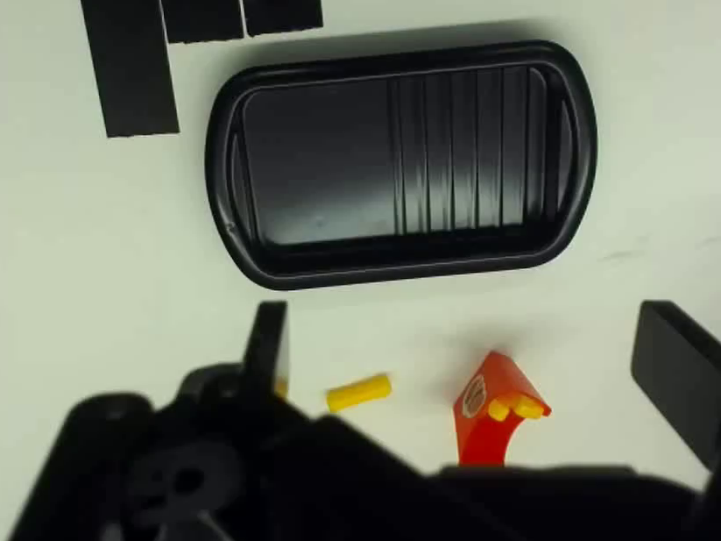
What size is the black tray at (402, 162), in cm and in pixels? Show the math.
Physical size ~ 26.2 cm
Edges: (206, 184), (595, 148)
Apparent size = sqrt((595 - 206)**2 + (184 - 148)**2) = 391 px
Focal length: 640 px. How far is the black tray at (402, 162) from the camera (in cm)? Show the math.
Distance from the camera = focal length * physical size / apparent size = 640 * 26.2 / 391 = 42.9 cm
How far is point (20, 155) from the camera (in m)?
0.45
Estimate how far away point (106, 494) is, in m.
0.09
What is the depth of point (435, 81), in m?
0.43
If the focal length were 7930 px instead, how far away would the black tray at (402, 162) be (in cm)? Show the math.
Distance from the camera = focal length * physical size / apparent size = 7930 * 26.2 / 391 = 531.4 cm
